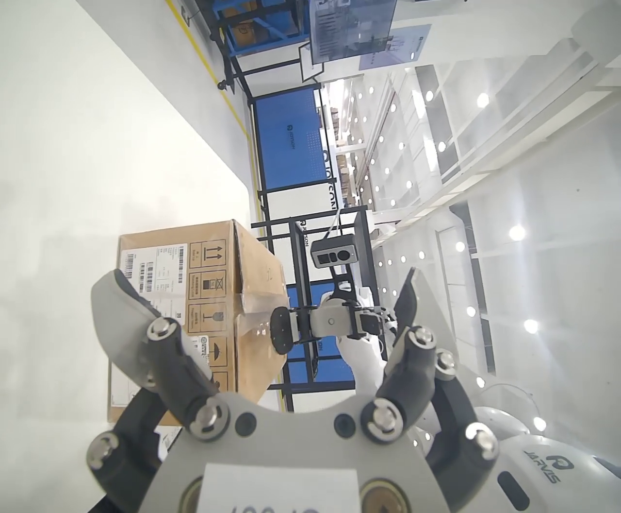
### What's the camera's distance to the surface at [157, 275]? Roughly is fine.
The depth is 0.3m.

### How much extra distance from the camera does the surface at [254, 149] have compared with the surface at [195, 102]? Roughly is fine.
It's 1.6m farther away.

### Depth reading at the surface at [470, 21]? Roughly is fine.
The camera is 2.6m from the surface at [470, 21].

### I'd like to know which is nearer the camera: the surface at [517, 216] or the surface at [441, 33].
The surface at [441, 33] is the nearer one.

